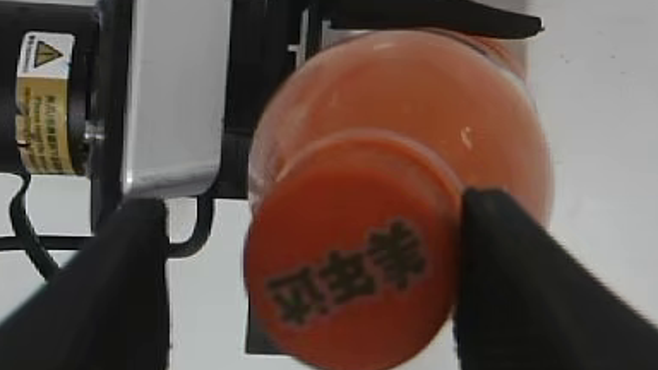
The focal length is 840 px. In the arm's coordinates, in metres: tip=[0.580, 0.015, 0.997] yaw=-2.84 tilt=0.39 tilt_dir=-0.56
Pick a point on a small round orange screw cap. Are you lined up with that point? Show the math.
Small round orange screw cap: at (352, 276)
Going straight down, the gripper lands at: (315, 262)
Gap right in the image ~ 0.007 m
Gap up in the image ~ 0.003 m
Image right, in the arm's axes = (cos(yaw), sin(yaw)) = (cos(-2.84), sin(-2.84)) = (-0.955, -0.297)
Image up, in the arm's axes = (-sin(yaw), cos(yaw)) = (0.297, -0.955)
Move = gap right * image right + gap up * image up = 0.007 * (-0.955, -0.297) + 0.003 * (0.297, -0.955) = (-0.006, -0.005) m
Target = tip + move = (0.580, 0.015) + (-0.006, -0.005) = (0.574, 0.010) m
Distance to move = sqrt((-0.006)**2 + (-0.005)**2) = 0.008 m
Lined up (within 0.02 m)? 0.008 < 0.02, so yes
